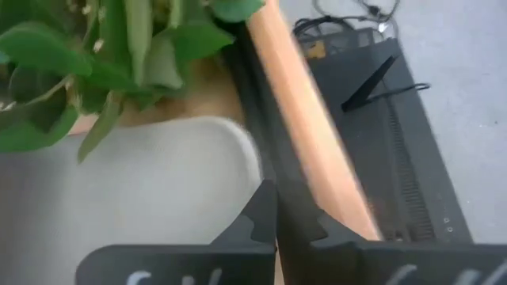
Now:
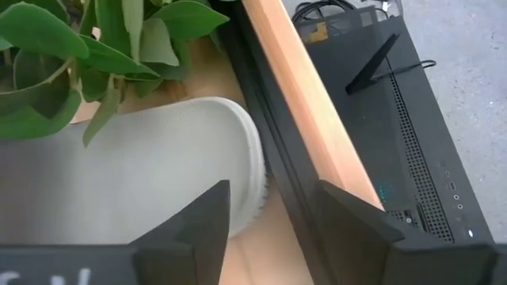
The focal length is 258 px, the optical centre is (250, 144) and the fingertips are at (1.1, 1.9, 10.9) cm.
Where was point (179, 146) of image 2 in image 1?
[174, 164]
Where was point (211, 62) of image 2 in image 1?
[213, 81]
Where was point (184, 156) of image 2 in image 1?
[180, 174]
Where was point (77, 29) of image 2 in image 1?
[80, 44]
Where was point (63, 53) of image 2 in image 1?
[65, 70]
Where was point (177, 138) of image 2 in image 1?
[173, 156]
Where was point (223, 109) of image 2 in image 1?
[221, 130]
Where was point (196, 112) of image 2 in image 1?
[194, 131]
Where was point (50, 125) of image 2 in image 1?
[45, 139]
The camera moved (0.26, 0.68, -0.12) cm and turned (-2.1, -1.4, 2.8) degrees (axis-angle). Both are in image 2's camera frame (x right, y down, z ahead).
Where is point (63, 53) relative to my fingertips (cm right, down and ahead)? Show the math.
Match in image 1: (65, 70)
Lens distortion: small
With the camera's turn undone = (65, 70) rotated by (2.1, 1.4, -2.8) degrees = (69, 70)
Parallax in y = 70 - 53 = 17 px
Pixels from centre = 70 - 144 = -74 px
Depth = (focal length * move down - pixels from centre * move ahead) / parallax = (258 * 0.68 - (-74) * (-0.12)) / 17 = (175.44 - 8.88) / 17 = 166.56 / 17 = 9.8 cm
Right of the camera = (x - centre x) * depth / focal length = (63 - 250) * 9.8 / 258 = -7.1 cm
Down from the camera = (y - centre y) * depth / focal length = (53 - 144) * 9.8 / 258 = -3.5 cm
From the fingertips = (right, down, depth) - fingertips = (-7.1, -3.5, 9.8) - (1.1, 1.9, 10.9) = (-8.2, -5.4, -1.1) cm
Between the fingers? no
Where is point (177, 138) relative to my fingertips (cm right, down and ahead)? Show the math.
Match in image 1: (173, 156)
Lens distortion: small, but there's too little parallax to triangulate reliably
Depth: about 13.6 cm
Right of the camera = (x - centre x) * depth / focal length = (177 - 250) * 13.6 / 258 = -3.8 cm
Down from the camera = (y - centre y) * depth / focal length = (138 - 144) * 13.6 / 258 = -0.3 cm
From the fingertips = (right, down, depth) - fingertips = (-3.8, -0.3, 13.6) - (1.1, 1.9, 10.9) = (-4.9, -2.2, 2.7) cm
Between the fingers? no
